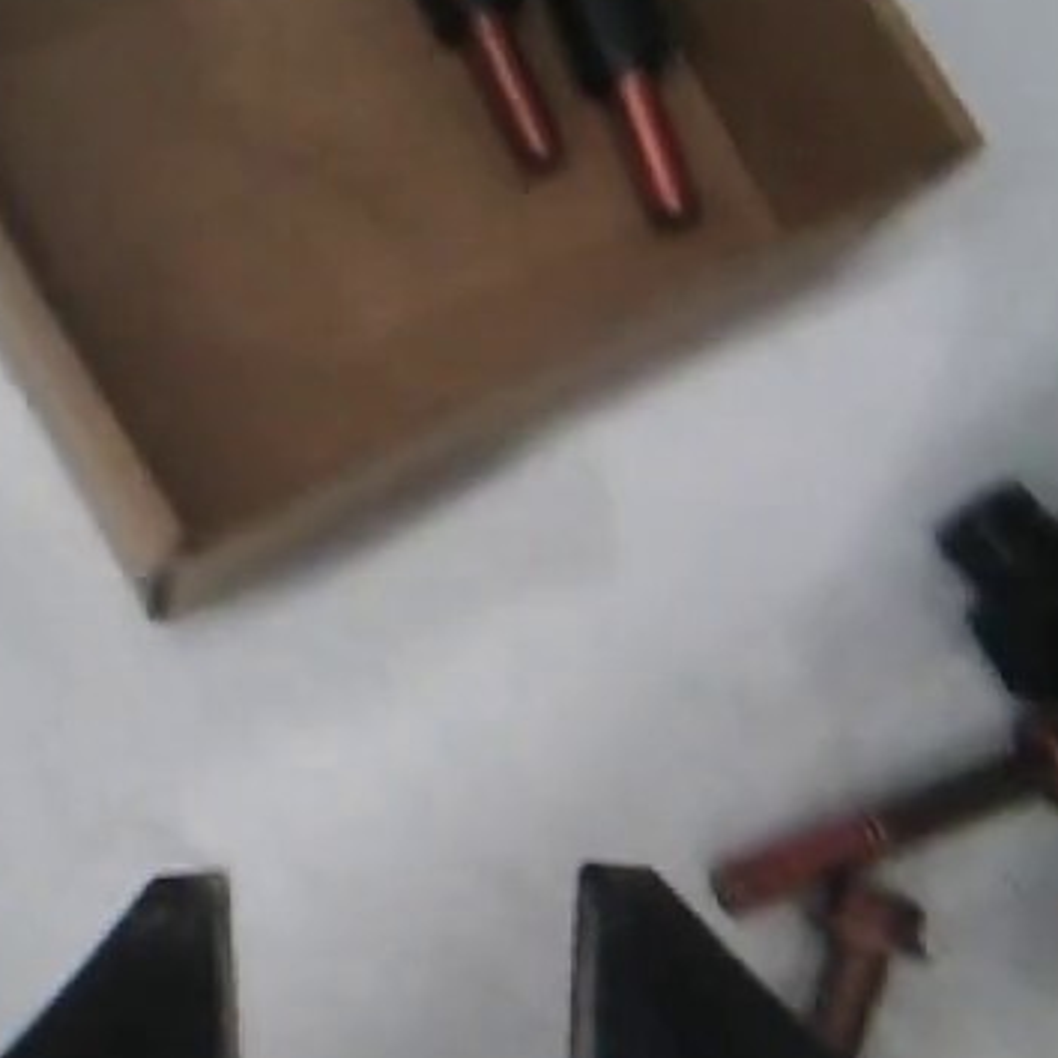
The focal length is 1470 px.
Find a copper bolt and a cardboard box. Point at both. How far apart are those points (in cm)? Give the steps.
Copper bolt: pixel (494, 55), depth ≈ 24.9 cm
Cardboard box: pixel (243, 234), depth ≈ 24.4 cm
Difference across the image ≈ 5.2 cm
Depth difference = 24.9 - 24.4 = 0.5 cm
Total distance = √(difference across the image² + depth difference²) = √(5.2² + 0.5²) = 5.2 cm
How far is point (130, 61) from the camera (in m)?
0.25
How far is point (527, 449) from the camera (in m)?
0.25
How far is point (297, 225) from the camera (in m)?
0.25
